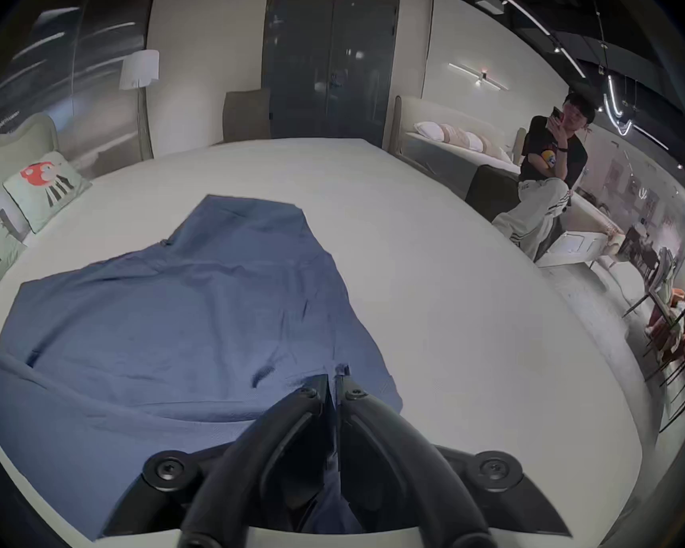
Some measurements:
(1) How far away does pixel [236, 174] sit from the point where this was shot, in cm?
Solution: Its depth is about 47.7 cm.
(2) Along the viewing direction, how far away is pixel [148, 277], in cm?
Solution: The camera is 19.6 cm from pixel [148, 277].
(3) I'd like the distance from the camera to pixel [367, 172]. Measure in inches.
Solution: I'd say 21.3 in.
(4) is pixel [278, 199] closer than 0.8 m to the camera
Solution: Yes
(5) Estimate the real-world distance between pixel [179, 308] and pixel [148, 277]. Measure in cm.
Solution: Roughly 8.5 cm.
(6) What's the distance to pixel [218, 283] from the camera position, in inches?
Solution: Close to 7.3 in.
